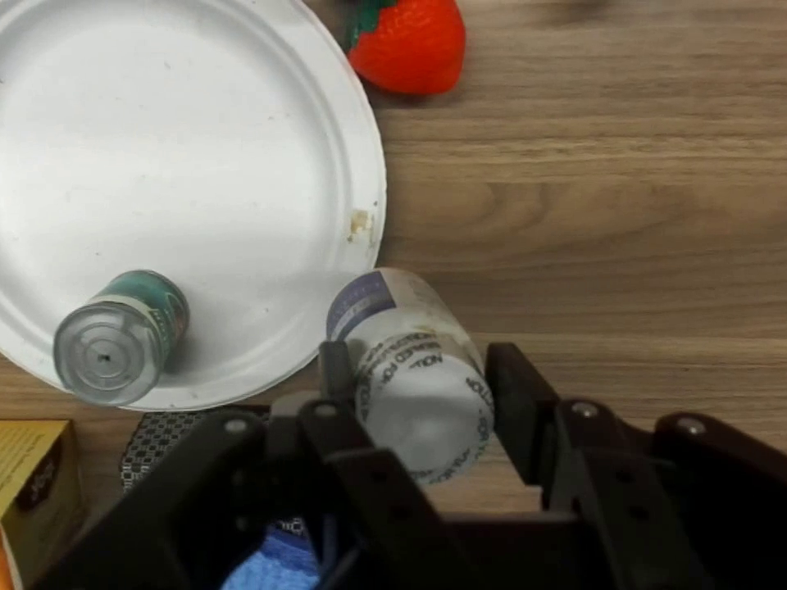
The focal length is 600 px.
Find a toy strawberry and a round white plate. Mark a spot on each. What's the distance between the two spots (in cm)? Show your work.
Toy strawberry: pixel (408, 31), depth ≈ 22.3 cm
Round white plate: pixel (138, 133), depth ≈ 27.8 cm
Difference in the image plane ≈ 11.8 cm
Depth difference = 27.8 − 22.3 = 5.5 cm
Distance = √(difference in the image plane² + depth difference²) = √(11.8² + 5.5²) = 13.0 cm
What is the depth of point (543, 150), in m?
0.28
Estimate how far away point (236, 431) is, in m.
0.12
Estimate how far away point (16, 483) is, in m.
0.28
